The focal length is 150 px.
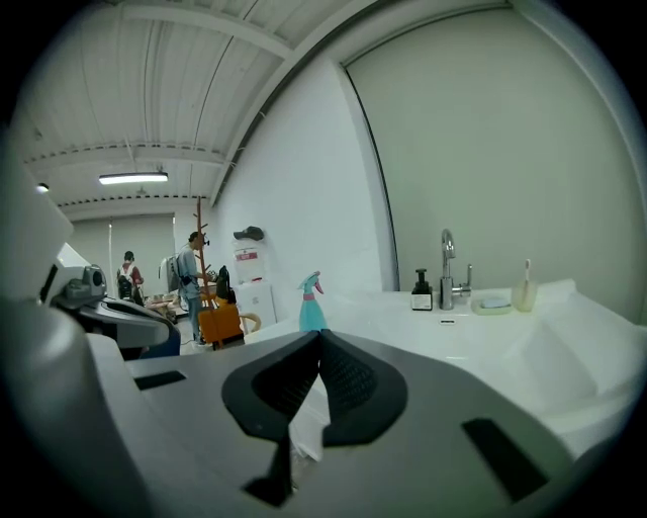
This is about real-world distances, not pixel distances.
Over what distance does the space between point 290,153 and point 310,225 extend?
2.022 feet

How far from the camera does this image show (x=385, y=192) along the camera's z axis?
72.4 centimetres

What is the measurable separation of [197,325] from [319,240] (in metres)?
1.936

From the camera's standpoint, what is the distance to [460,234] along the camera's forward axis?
19.95 inches

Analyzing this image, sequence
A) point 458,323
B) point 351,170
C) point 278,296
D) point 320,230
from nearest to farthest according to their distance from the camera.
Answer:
point 458,323 < point 351,170 < point 320,230 < point 278,296

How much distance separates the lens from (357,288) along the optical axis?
713mm

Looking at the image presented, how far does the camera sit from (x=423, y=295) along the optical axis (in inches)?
17.19

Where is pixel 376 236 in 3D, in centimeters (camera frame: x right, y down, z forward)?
(22.3, -8.0, 62.9)

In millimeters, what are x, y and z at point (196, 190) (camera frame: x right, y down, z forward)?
(-2985, -1505, 2804)

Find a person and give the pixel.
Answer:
[192,272]

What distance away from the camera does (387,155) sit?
0.687 metres

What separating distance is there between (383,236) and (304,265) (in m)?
0.525

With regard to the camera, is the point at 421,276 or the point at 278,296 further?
the point at 278,296

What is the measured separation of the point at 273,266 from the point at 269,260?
88 millimetres

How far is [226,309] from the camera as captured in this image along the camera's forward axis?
1613mm

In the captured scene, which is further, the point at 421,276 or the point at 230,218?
the point at 230,218

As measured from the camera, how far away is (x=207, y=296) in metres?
1.134

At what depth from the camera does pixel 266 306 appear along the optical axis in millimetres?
1290
